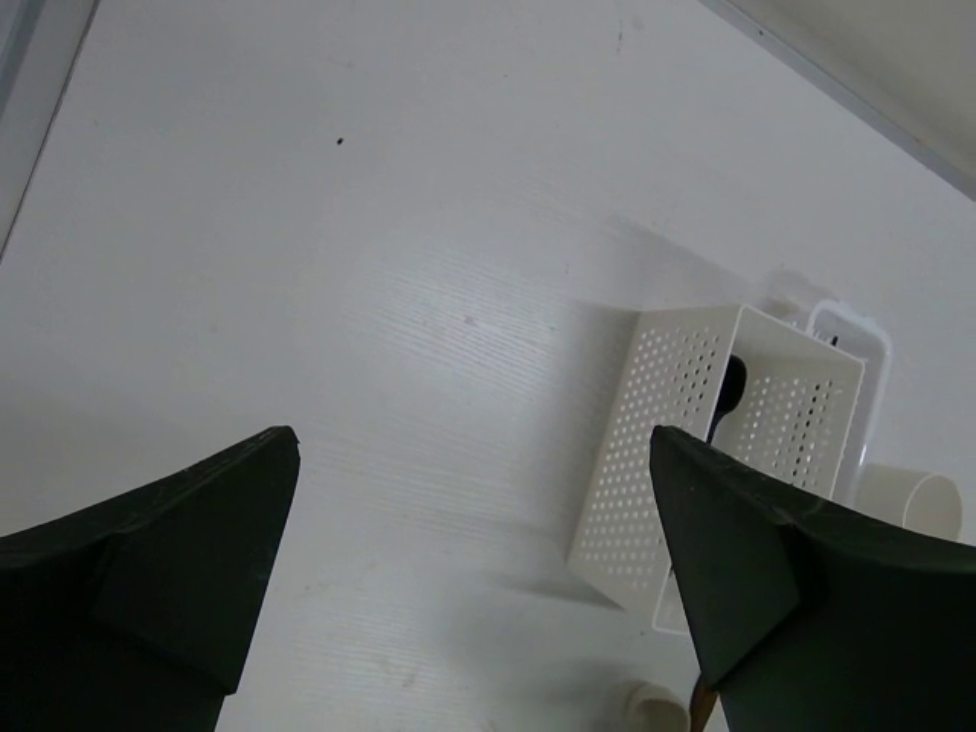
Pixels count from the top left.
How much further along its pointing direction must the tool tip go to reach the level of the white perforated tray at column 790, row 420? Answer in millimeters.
~167 mm
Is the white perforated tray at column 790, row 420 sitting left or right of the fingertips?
right
